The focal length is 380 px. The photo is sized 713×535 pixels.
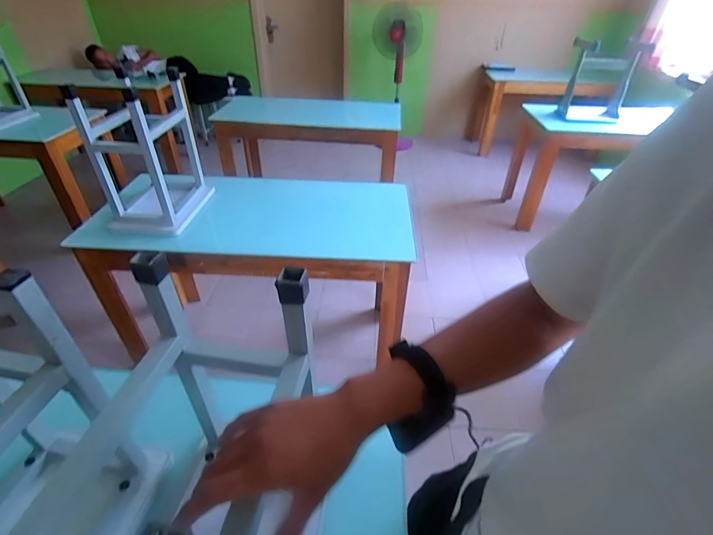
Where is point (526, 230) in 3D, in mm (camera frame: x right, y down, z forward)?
(1194, -261, 2664)

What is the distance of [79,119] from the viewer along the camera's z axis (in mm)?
1073

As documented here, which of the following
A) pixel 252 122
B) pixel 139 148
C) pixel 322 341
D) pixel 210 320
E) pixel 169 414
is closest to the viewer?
pixel 169 414

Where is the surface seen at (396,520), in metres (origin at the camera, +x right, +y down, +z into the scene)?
(0.077, 0.488, 0.730)

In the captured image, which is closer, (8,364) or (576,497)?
(576,497)

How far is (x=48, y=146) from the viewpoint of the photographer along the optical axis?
6.914 feet

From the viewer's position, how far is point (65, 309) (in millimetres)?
1894

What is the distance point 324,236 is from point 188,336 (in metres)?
0.858

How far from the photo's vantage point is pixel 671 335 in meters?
0.204

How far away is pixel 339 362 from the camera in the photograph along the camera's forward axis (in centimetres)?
168.5

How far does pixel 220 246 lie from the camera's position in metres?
1.550

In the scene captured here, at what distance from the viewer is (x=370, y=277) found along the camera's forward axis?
1.246 m

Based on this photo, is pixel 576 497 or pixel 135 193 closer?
pixel 576 497

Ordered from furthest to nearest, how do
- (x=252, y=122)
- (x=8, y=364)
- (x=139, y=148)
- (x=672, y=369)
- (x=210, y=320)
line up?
1. (x=252, y=122)
2. (x=210, y=320)
3. (x=139, y=148)
4. (x=8, y=364)
5. (x=672, y=369)

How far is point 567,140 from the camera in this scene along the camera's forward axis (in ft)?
8.100

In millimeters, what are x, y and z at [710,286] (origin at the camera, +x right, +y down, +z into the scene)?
(178, 10, 191)

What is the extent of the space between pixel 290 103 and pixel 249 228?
142.4 centimetres

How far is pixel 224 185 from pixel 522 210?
198.5 cm

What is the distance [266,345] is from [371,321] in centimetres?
59.1

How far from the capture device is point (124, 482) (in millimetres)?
603

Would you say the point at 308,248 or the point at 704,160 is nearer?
the point at 704,160

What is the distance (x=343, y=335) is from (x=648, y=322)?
160.4 centimetres

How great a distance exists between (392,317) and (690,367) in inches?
44.02
